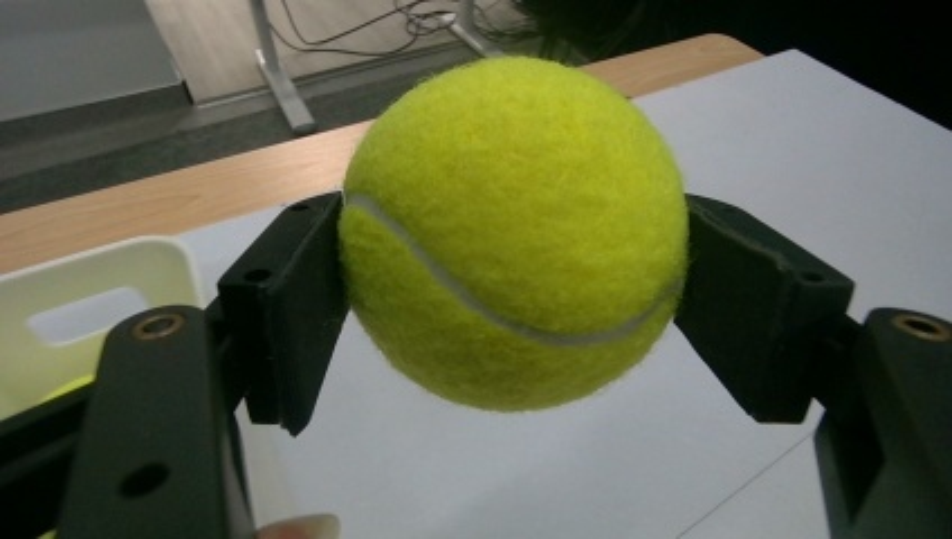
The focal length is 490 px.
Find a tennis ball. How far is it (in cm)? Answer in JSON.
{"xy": [513, 218], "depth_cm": 7.8}
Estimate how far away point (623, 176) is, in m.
0.08
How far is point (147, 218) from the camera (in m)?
0.37
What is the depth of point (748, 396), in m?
0.09
